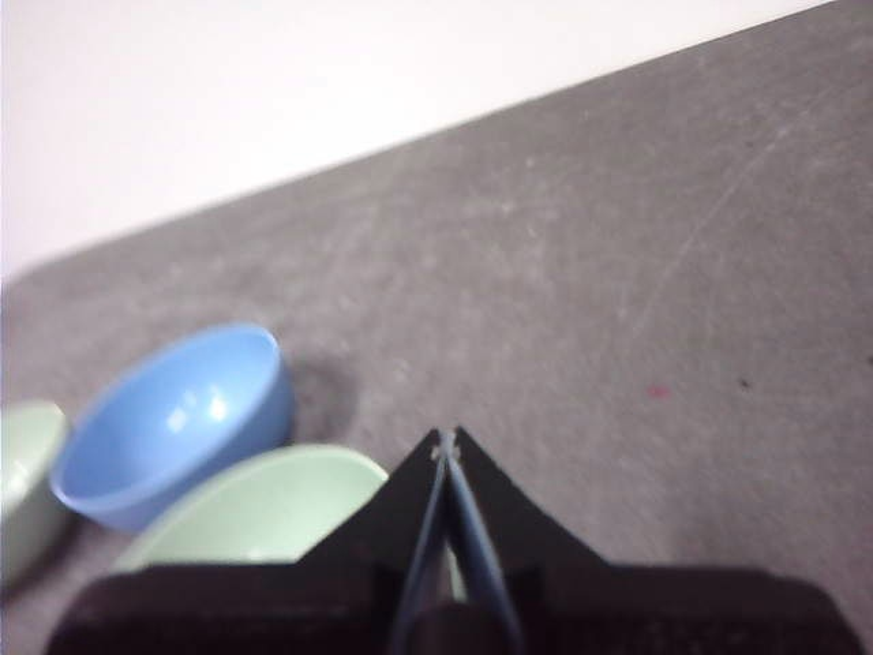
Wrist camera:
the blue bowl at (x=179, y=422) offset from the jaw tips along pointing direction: 23.6 cm
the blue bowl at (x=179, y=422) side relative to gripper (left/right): left
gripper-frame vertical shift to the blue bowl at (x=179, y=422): down 13.1 cm
